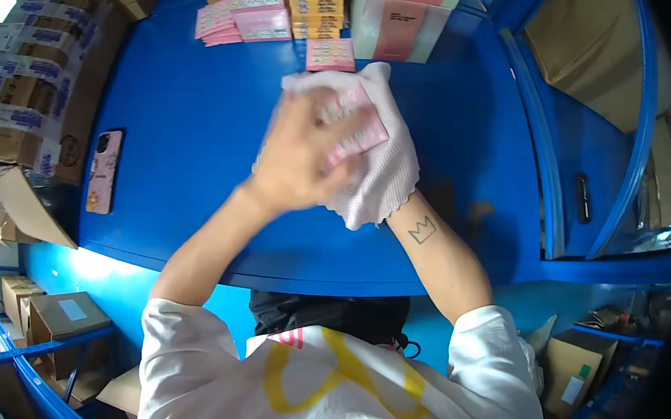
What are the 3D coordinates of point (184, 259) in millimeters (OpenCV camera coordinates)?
(-182, 65, 262)

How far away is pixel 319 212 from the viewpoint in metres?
0.340

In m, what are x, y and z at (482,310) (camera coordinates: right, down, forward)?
(0.188, 0.129, 0.259)

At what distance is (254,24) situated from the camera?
321 mm

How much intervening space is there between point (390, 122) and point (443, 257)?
6.63 inches

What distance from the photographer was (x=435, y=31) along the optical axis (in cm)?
28.6

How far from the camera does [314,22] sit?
323 millimetres

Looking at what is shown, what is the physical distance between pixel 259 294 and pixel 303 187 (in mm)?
402

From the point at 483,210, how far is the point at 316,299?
1.303ft

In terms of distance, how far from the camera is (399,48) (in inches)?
13.24

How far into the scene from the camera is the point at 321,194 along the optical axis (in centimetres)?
26.9

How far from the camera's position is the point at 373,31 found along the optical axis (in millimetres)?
299

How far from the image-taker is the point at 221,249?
0.840 feet

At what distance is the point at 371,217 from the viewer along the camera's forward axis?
0.324m

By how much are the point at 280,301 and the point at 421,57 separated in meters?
0.572

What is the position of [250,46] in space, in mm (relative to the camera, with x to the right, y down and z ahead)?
(-156, -309, 382)
